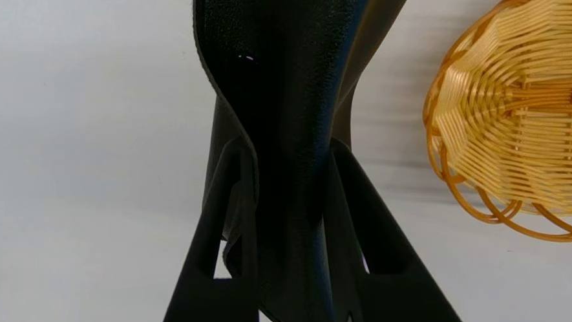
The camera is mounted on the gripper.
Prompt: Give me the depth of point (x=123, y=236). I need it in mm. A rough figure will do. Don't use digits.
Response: two hundred ninety-one millimetres

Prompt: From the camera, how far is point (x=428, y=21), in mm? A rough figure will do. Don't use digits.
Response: two hundred thirty-seven millimetres

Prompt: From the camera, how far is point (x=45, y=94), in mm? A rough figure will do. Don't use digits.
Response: two hundred seventy-six millimetres

